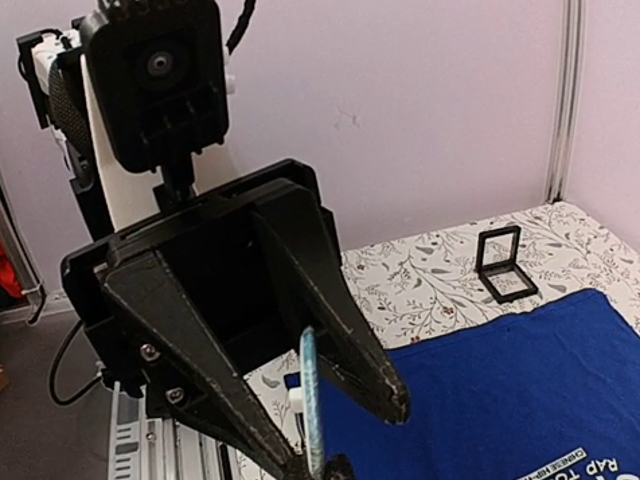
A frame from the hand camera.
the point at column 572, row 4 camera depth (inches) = 26.4
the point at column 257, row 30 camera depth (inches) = 23.7
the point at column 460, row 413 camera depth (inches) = 18.4
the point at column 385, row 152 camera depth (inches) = 29.8
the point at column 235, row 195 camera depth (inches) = 6.5
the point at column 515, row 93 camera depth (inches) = 29.9
